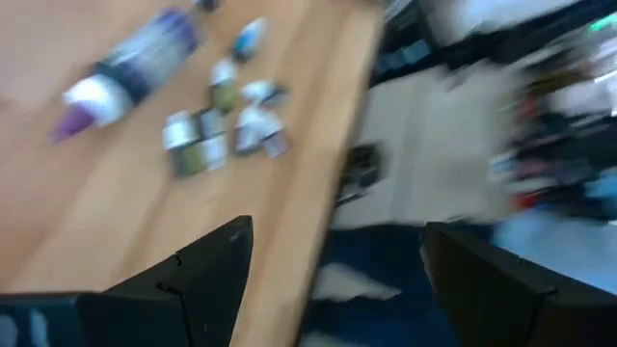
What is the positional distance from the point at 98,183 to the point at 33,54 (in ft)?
0.276

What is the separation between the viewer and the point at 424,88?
255.1 centimetres

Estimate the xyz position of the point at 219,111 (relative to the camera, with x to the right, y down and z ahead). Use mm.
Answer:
(-79, -56, 268)

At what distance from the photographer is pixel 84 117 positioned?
18.2 centimetres

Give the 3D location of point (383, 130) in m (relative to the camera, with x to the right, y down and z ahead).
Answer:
(0.541, -0.346, 2.345)

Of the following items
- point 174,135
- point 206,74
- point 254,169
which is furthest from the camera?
point 254,169

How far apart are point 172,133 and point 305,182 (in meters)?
0.163

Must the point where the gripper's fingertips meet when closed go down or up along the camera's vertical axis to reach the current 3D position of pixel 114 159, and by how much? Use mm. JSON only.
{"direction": "up", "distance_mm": 31}

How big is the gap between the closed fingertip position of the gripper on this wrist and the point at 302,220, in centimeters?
24.4

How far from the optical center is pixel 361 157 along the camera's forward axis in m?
0.396

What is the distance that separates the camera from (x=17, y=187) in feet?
0.574

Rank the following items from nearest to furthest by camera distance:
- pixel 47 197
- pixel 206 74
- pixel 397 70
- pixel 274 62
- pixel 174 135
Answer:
pixel 47 197
pixel 174 135
pixel 206 74
pixel 274 62
pixel 397 70

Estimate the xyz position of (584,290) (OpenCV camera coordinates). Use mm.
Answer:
(54, 23, 61)

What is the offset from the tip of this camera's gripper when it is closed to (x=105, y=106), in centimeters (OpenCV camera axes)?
(-13.3, -6.1, 7.6)

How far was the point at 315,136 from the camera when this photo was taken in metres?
0.381

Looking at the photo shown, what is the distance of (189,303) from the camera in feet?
0.203

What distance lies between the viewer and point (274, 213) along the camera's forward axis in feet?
1.050

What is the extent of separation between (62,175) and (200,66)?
13.6cm

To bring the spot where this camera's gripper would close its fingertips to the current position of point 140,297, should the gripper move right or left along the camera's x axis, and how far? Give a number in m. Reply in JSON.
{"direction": "left", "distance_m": 0.038}

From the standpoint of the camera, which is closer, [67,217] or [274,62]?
[67,217]

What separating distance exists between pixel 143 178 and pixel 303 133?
18.4 centimetres

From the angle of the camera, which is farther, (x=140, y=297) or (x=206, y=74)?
(x=206, y=74)

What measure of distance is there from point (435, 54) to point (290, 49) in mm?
485

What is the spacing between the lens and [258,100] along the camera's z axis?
0.992 feet

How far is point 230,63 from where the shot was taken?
0.961 feet

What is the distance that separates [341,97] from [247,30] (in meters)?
0.172
